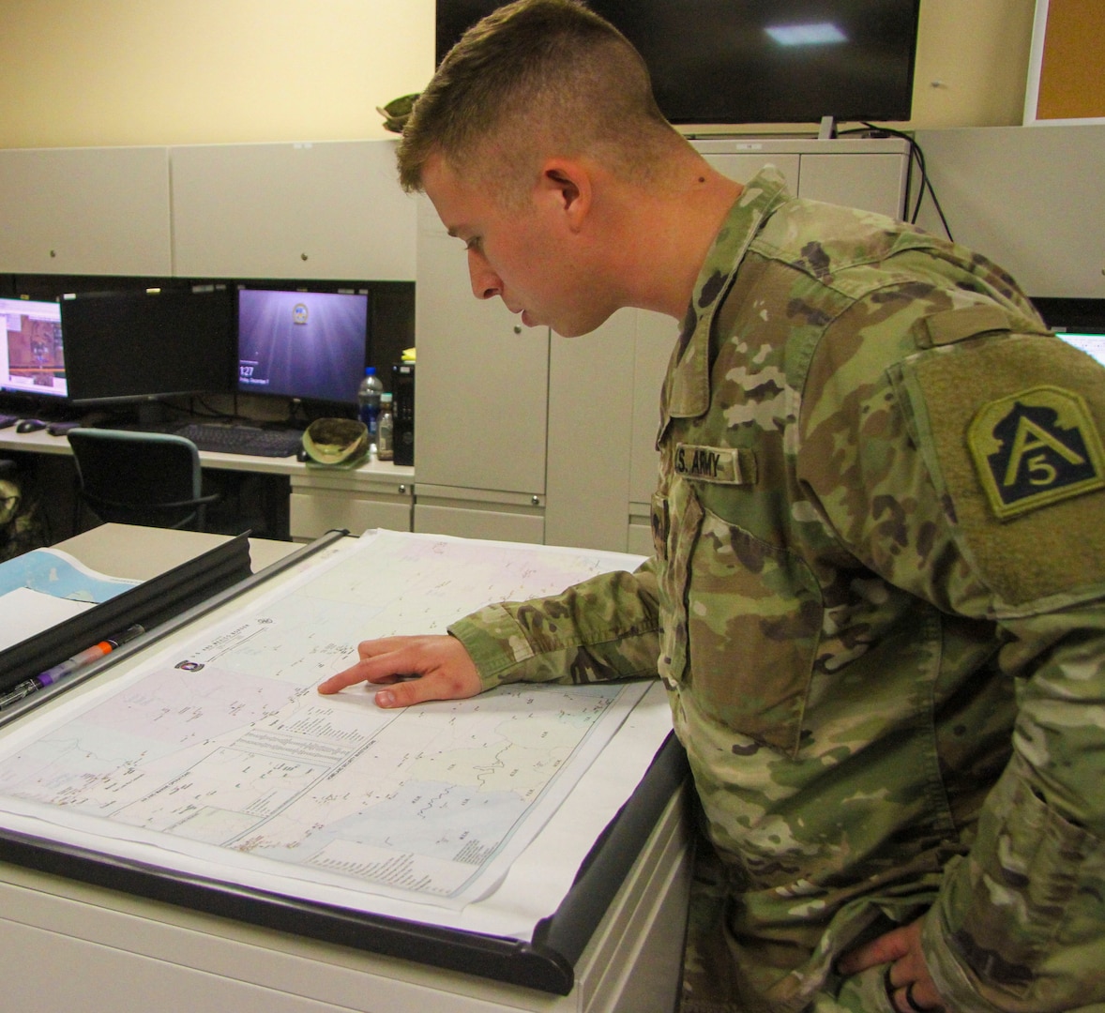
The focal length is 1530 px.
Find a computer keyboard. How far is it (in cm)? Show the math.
Location: (243, 440)
Opposite edges: (174, 430), (302, 446)
Size in pixels = √((302 − 174)² + (446 − 430)²) = 129 px
True size ≈ 38.8 cm
Depth = focal length × true size ÷ size in pixels = 1530 × 38.8 ÷ 129 = 460.2 cm
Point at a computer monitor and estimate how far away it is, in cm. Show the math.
Location: (149, 342)
Opposite edges: (66, 352), (234, 336)
Size in pixels = √((234 − 66)² + (352 − 336)²) = 169 px
True size ≈ 53.6 cm
Depth = focal length × true size ÷ size in pixels = 1530 × 53.6 ÷ 169 = 485.3 cm
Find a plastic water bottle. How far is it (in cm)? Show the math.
Location: (370, 401)
Opposite edges: (370, 366), (370, 442)
Size in pixels = 442 − 366 = 76 px
True size ≈ 23.3 cm
Depth = focal length × true size ÷ size in pixels = 1530 × 23.3 ÷ 76 = 469.1 cm
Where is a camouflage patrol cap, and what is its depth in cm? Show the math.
Location: (336, 441)
Opposite edges: (303, 441), (367, 441)
Size in pixels = 367 − 303 = 64 px
True size ≈ 18.8 cm
Depth = focal length × true size ÷ size in pixels = 1530 × 18.8 ÷ 64 = 449.4 cm
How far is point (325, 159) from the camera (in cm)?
454.0
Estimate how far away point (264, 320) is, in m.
4.841
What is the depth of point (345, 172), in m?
4.522
